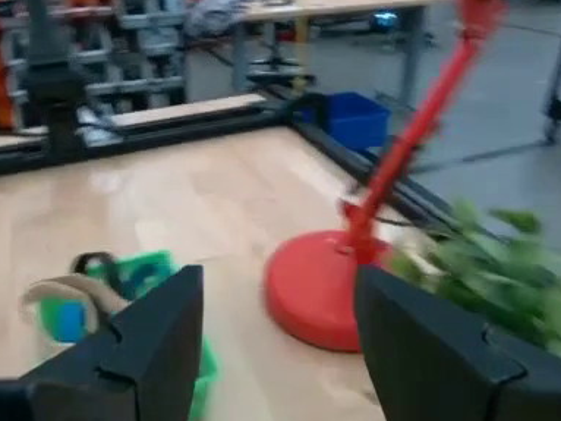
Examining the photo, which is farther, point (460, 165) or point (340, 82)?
point (340, 82)

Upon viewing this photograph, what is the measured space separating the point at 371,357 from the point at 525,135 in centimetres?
314.6

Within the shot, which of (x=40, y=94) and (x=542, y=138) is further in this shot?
(x=542, y=138)

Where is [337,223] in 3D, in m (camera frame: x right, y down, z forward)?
(0.065, 0.015, 0.565)

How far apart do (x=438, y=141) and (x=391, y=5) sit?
2.620 feet

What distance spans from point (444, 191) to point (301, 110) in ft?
5.450

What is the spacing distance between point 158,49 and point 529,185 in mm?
1876

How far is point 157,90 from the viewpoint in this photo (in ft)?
7.412

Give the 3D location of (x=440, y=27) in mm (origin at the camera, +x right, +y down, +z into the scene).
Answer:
(1646, -1910, 5065)

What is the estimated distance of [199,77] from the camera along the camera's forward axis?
3.567 m

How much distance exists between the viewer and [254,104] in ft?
2.782

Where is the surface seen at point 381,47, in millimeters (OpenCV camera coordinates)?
(922, -1507, 4456)

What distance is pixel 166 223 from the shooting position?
0.556 metres

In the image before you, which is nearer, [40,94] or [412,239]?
[412,239]

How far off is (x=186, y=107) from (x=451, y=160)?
201.5cm

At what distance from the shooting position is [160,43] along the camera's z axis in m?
2.167

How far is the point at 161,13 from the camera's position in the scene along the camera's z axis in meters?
2.068

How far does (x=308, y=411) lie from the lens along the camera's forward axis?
354mm

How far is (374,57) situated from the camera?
13.864ft

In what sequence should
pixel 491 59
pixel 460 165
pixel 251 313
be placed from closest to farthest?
pixel 251 313, pixel 460 165, pixel 491 59

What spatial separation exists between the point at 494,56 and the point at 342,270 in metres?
4.546

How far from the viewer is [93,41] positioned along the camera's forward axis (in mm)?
2096

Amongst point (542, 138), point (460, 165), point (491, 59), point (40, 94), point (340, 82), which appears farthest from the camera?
point (491, 59)
